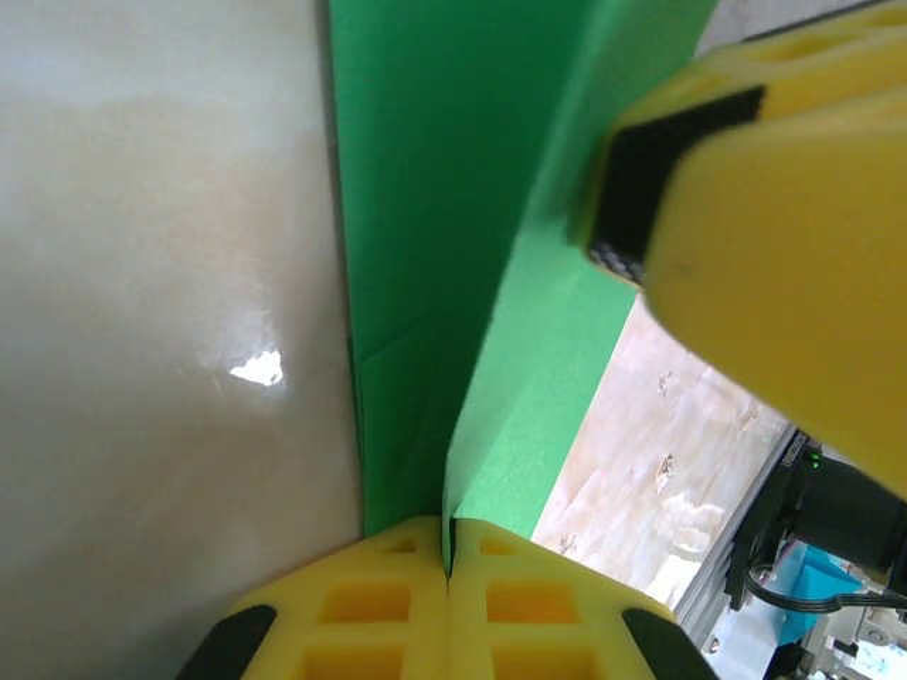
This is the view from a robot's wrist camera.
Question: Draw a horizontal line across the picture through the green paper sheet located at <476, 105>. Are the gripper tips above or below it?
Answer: below

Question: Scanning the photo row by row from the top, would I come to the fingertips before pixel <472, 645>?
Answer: yes

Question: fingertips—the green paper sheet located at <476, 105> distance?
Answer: 6.9 centimeters

